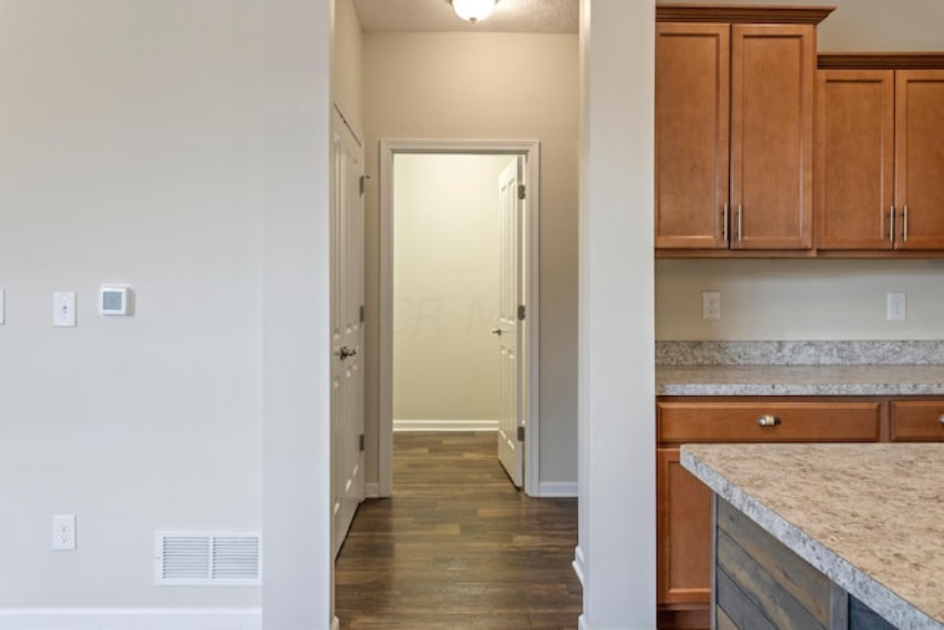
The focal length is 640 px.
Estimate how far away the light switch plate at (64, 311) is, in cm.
222.7
